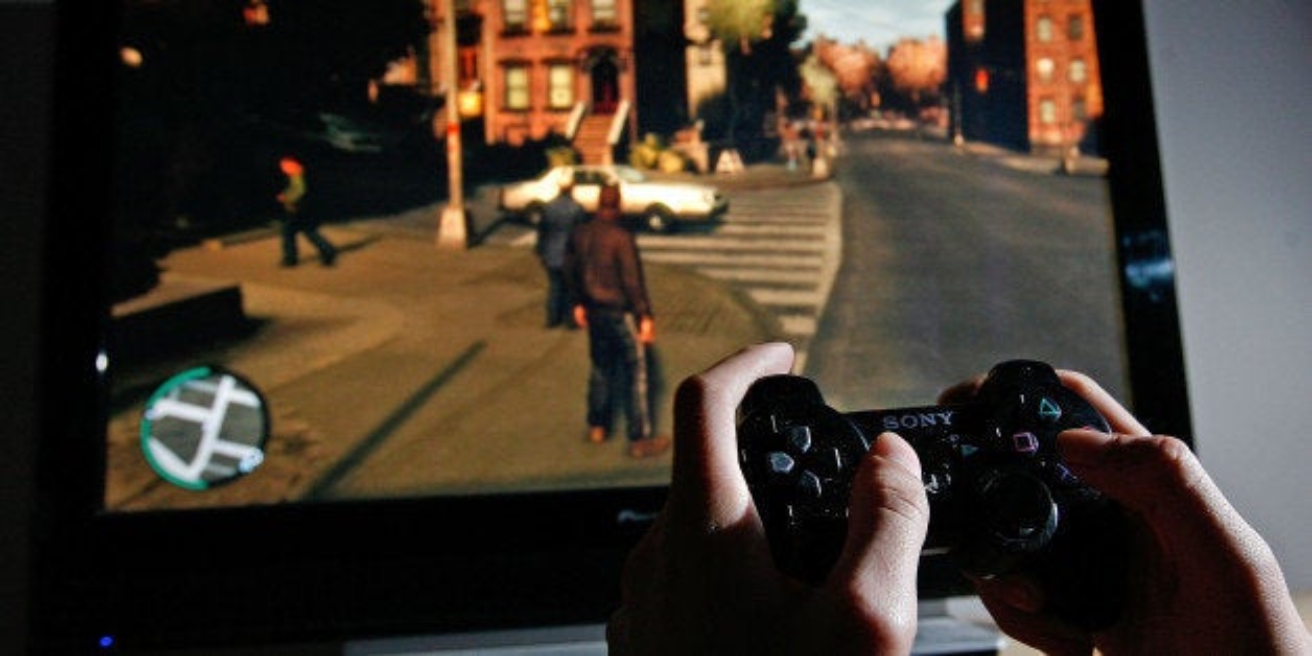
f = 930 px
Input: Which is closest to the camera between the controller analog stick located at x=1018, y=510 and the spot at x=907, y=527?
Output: The spot at x=907, y=527 is closer to the camera.
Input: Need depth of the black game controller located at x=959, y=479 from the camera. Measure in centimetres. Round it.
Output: Somewhere near 34 cm.
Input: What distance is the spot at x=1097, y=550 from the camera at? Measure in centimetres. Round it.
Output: That's 33 cm.
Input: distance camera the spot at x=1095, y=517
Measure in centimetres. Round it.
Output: Roughly 34 cm from the viewpoint.
